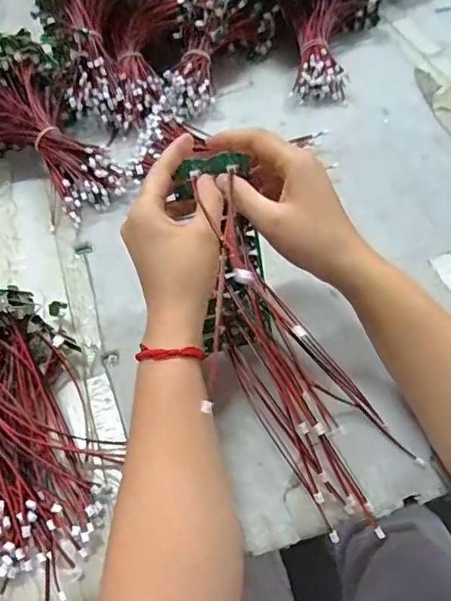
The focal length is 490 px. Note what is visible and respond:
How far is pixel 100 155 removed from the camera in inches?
21.49

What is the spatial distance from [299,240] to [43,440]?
0.252 m

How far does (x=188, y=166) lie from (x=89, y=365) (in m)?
0.196

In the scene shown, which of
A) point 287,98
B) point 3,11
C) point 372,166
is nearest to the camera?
point 372,166

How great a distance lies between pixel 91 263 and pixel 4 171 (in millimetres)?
195

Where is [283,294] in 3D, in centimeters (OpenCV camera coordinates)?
(5.3, -0.5, 45.8)

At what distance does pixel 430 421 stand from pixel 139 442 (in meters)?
0.211

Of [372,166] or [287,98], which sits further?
[287,98]

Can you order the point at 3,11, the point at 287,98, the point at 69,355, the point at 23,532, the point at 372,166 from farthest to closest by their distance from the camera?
the point at 3,11
the point at 287,98
the point at 372,166
the point at 69,355
the point at 23,532

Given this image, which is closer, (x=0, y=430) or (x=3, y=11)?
(x=0, y=430)

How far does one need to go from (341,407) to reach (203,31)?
52.4 centimetres

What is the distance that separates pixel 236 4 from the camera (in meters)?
0.678

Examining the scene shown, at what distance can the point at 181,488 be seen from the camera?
307 millimetres

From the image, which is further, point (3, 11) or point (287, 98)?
point (3, 11)

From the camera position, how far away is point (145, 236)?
14.22 inches

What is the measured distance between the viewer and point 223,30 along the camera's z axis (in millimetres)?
648

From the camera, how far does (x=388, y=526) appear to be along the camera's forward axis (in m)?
0.681

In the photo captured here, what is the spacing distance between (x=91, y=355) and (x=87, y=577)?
0.607 ft

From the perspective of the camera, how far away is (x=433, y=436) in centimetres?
35.9

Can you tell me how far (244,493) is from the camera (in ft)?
1.209

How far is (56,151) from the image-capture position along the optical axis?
0.546 meters

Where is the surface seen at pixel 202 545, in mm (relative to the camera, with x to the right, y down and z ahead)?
(-15, 157, 304)

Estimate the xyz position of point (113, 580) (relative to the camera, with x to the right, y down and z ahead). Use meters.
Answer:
(-0.070, 0.173, 0.291)
